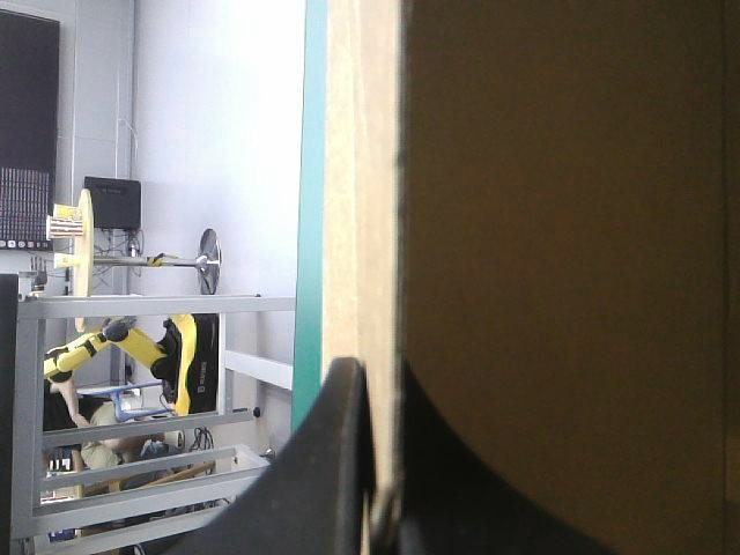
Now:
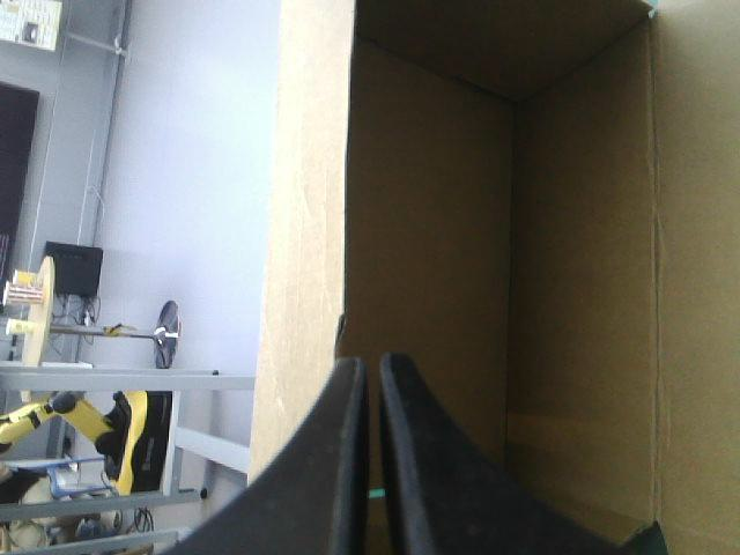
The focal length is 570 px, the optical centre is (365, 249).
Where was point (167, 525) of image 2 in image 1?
[225, 443]
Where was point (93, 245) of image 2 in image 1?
[130, 178]
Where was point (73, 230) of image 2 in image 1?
[110, 164]
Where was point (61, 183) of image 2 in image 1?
[93, 116]
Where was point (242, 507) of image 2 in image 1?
on the gripper
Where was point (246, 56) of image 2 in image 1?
out of view
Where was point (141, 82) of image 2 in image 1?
[160, 3]
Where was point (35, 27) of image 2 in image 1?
out of view
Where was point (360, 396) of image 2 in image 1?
on the gripper
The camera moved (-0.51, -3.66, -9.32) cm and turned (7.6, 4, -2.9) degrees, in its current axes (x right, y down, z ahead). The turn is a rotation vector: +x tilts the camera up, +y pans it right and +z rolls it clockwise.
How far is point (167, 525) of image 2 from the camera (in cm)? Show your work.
Same point in image 1: (225, 443)
Lens distortion: small
With the camera's turn undone = (225, 443) rotated by (-7.6, -4, 2.9) degrees = (160, 528)
Disparity in x = 160 - 167 = -7 px, too small to triangulate
Depth by eye ≈ 271.6 cm
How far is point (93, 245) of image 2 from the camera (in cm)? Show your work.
Same point in image 1: (130, 178)
Lens distortion: small
With the camera's turn undone = (130, 178) rotated by (-7.6, -4, 2.9) degrees = (87, 240)
Disparity in x = 87 - 93 = -6 px, too small to triangulate
Depth by eye ≈ 424.9 cm
